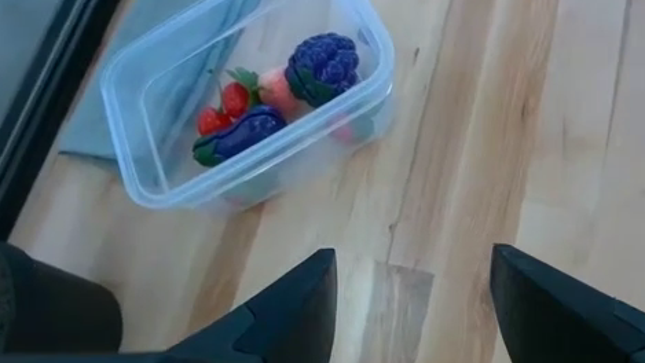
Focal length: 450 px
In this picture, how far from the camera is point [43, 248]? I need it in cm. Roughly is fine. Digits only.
39

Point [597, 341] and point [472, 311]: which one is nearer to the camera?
point [597, 341]

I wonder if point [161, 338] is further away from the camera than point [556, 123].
yes

